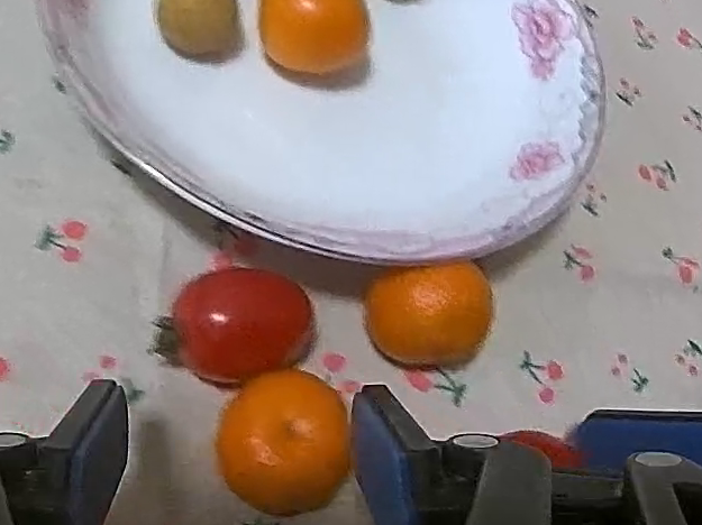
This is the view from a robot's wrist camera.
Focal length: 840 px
After a horizontal mirror of the image, is the small orange near <425, 315> found to the right or left of the red cherry tomato near <237, 325>?
Answer:
Left
If the small orange near <425, 315> were moved to the other side of the orange fruit near <281, 432>, which way would it travel in the picture, right or left?
Answer:
Left
If this photo were flipped top-to-bottom, on which side of centre would the flowered plate near <468, 128> be: right or left?
Answer:
Right
